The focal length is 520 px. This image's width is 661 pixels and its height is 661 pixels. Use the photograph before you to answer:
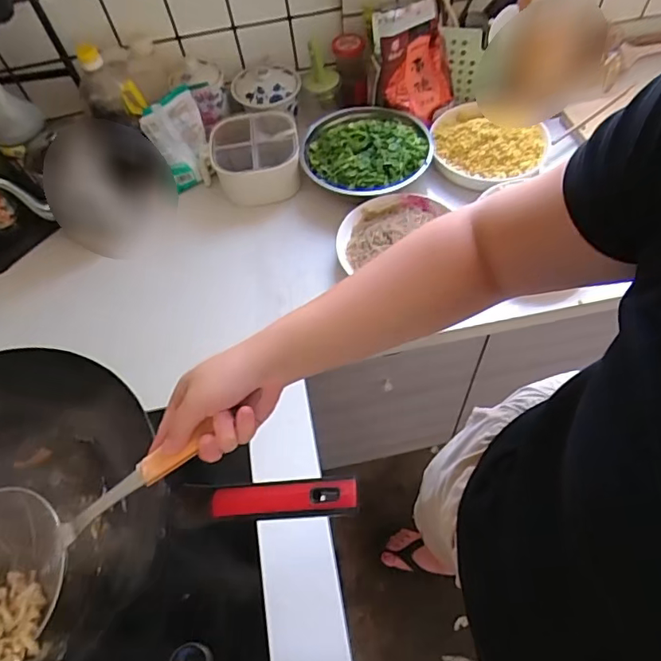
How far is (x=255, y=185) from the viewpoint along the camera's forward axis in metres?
0.856

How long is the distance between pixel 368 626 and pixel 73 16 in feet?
4.287

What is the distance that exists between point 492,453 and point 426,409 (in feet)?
1.971

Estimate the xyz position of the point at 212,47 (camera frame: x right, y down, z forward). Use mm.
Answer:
(-199, -478, 901)

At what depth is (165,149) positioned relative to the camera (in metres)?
0.872

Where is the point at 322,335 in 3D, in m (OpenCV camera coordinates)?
(-0.006, 0.005, 0.437)

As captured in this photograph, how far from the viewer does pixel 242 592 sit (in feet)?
1.972

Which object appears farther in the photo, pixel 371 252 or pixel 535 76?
pixel 535 76

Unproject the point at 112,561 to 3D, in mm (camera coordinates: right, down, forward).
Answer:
(-232, 247, 554)

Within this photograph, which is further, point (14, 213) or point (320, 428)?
point (320, 428)

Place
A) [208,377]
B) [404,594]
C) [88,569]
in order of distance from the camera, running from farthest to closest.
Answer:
[404,594], [88,569], [208,377]

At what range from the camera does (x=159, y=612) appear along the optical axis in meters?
0.574

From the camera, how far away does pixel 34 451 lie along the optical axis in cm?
59.7

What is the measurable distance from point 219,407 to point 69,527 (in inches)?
8.12

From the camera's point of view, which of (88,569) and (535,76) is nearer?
(88,569)

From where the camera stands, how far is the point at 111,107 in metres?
0.859

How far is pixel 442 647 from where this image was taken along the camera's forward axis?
1.151 metres

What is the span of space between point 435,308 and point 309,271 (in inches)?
15.03

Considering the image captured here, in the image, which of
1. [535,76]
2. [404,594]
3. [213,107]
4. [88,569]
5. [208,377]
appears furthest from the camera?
[404,594]

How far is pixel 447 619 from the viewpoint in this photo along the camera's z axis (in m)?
1.171

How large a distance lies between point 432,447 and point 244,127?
84.6cm

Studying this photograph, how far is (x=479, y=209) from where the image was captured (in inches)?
16.44

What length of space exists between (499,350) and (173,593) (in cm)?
62.5
